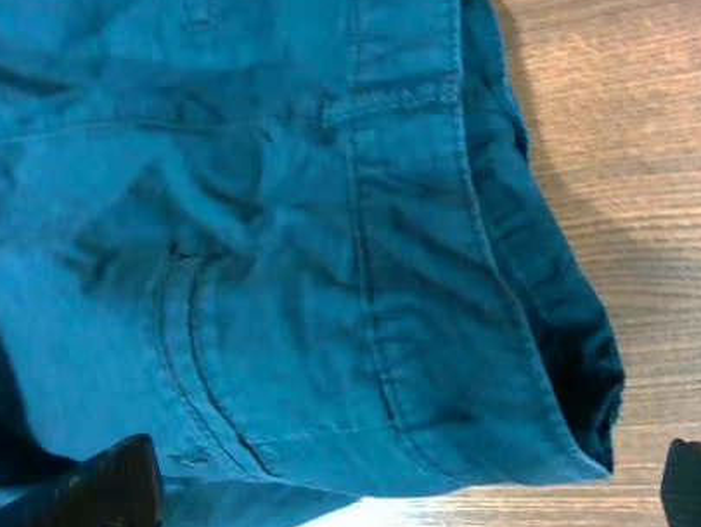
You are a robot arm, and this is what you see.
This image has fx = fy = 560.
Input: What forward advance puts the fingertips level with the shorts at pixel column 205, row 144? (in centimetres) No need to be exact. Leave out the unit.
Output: 15
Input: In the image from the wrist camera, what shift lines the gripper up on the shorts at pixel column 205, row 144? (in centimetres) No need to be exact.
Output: 9 left; 2 up
